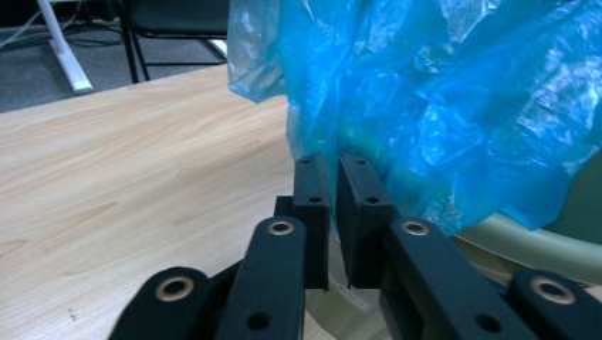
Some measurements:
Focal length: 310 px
bag pixel ... column 440, row 99
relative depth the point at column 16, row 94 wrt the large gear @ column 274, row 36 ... not in the image
viewer distance to the point at column 51, row 206 ... 28.7 centimetres
